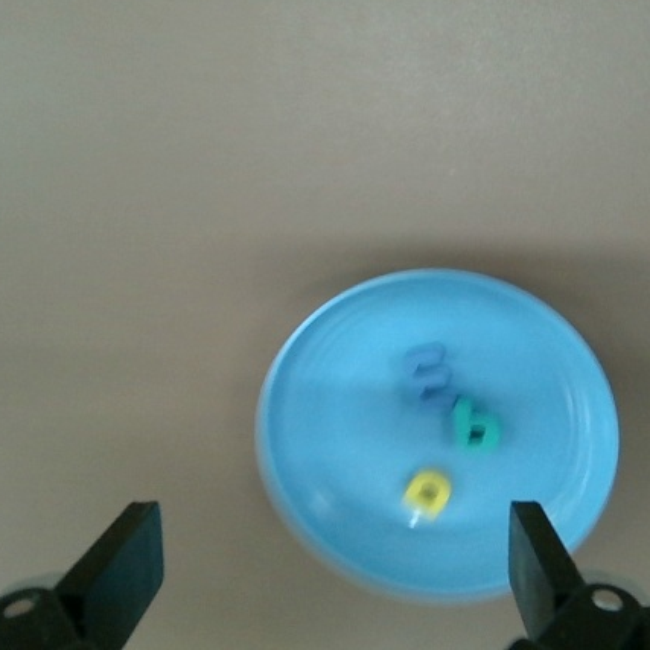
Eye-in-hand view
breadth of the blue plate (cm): 19.9
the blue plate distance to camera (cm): 34.0
